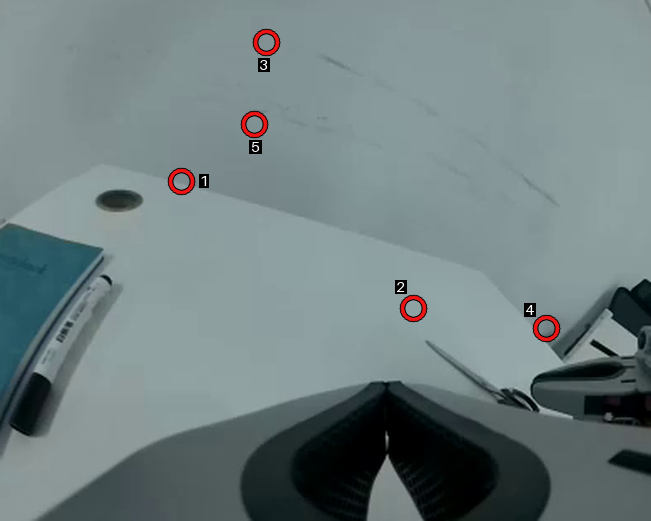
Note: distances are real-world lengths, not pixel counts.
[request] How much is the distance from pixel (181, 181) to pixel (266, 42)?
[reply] 37.9 cm
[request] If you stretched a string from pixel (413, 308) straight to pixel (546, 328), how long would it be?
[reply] 149.2 cm
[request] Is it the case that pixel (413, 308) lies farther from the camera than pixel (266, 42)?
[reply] no
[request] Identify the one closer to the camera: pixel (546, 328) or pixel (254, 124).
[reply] pixel (254, 124)
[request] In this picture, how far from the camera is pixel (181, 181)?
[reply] 60.2 cm
